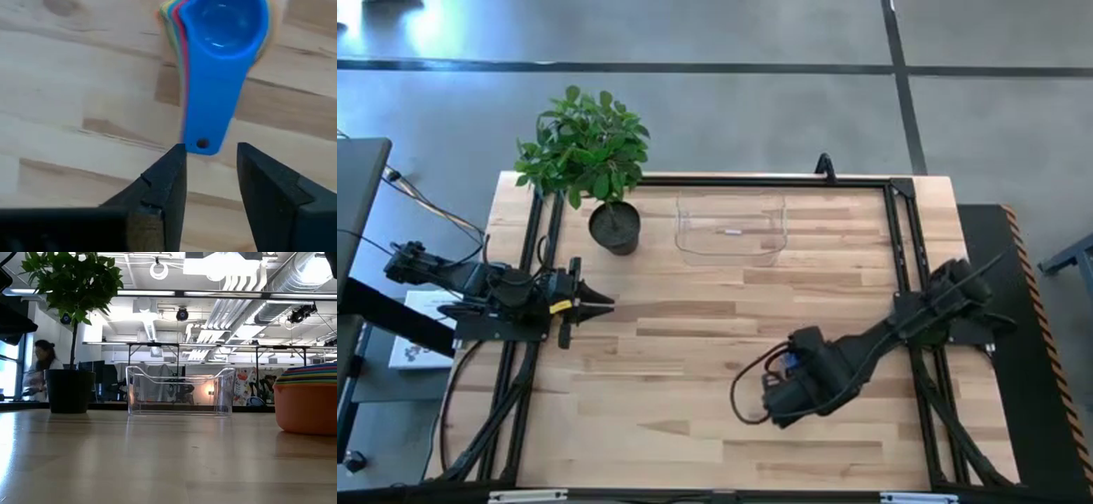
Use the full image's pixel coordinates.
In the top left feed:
Input: How far in front of the end effector tip, along its axis, is the nested measuring cups located at (219, 24)? Measure in cm. Number only.
Output: 9.1
Input: Shift the hand to face the nested measuring cups located at (219, 24): how much over and up or down? Measure in cm. Number only. Positive means left and down.
Output: (-1.0, -4.8)
